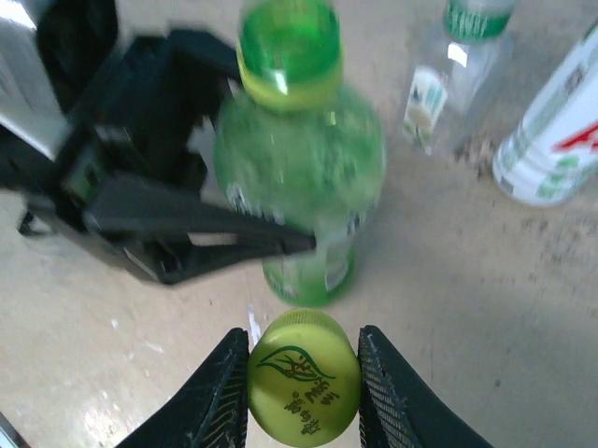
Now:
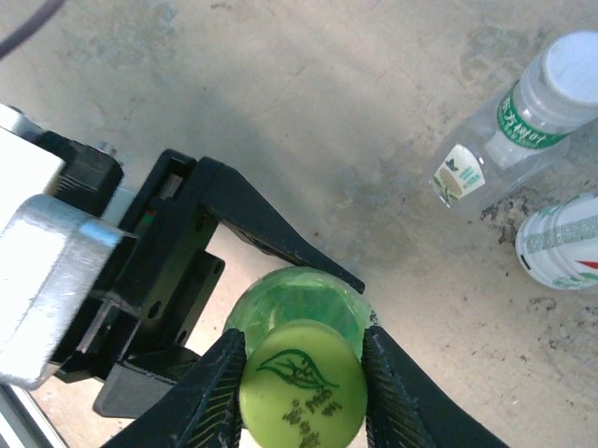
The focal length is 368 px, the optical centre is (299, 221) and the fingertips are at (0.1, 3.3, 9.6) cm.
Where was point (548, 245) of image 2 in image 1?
[522, 151]
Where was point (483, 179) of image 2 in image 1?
[445, 92]
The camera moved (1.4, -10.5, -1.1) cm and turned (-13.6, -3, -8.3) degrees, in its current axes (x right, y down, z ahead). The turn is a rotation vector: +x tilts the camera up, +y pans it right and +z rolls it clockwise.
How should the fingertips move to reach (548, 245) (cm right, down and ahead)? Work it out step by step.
Match in image 1: (522, 151)
Lens distortion: small
With the camera's turn undone = (522, 151) rotated by (13.6, 3, 8.3) degrees = (581, 90)
Parallax in y = 90 − 245 = -155 px
Pixels from centre = 90 − 221 = -131 px
Depth = (focal length × move down − pixels from centre × move ahead) ÷ parallax = (368 × (-10.5) − (-131) × (-1.1)) ÷ (-155) = (-3864 − 144.1) ÷ (-155) = -4008.1 ÷ (-155) = 25.9 cm
Right of the camera ≈ 17.9 cm
Down from the camera ≈ 1.7 cm
Offset = (right, down, depth) − fingertips = (17.9, 1.7, 25.9) − (0.1, 3.3, 9.6) = (17.8, -1.6, 16.3) cm
Between the fingers? no
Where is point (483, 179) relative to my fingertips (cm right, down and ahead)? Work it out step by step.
Match in image 1: (445, 92)
Lens distortion: small
With the camera's turn undone = (445, 92) rotated by (13.6, 3, 8.3) degrees = (513, 7)
Parallax in y = 7 − 179 = -172 px
Pixels from centre = 7 − 221 = -214 px
Depth = (focal length × move down − pixels from centre × move ahead) ÷ parallax = (368 × (-10.5) − (-214) × (-1.1)) ÷ (-172) = (-3864 − 235.4) ÷ (-172) = -4099.4 ÷ (-172) = 23.8 cm
Right of the camera ≈ 12.1 cm
Down from the camera ≈ -2.8 cm
Offset = (right, down, depth) − fingertips = (12.1, -2.8, 23.8) − (0.1, 3.3, 9.6) = (12.0, -6.1, 14.2) cm
Between the fingers? no
